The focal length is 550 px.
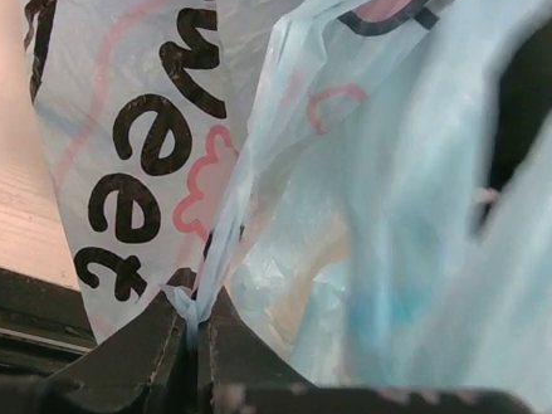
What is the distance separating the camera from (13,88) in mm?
220

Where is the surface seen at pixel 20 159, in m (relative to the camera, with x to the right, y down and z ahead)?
(-0.113, -0.021, 0.231)

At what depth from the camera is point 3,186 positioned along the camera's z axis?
0.23 m

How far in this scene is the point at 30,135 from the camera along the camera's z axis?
0.754ft

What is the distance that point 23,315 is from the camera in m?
0.26

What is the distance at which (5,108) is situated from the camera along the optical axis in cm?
22.1

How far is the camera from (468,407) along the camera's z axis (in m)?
0.03

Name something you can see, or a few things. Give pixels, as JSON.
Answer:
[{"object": "plastic bag", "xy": [341, 189]}]

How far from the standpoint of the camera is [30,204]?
0.24 m

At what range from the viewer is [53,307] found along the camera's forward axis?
26.7 centimetres
